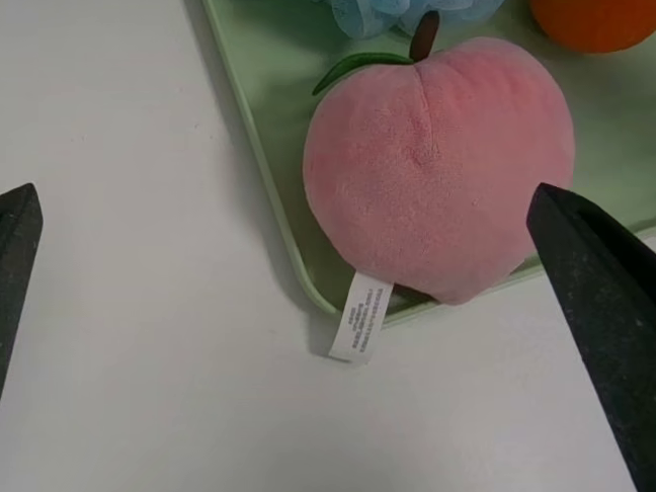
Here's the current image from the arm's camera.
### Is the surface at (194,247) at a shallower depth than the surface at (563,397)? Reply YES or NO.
YES

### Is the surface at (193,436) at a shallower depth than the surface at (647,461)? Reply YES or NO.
NO

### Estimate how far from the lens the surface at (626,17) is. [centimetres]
35.3

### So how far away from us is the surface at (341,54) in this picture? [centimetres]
35.0

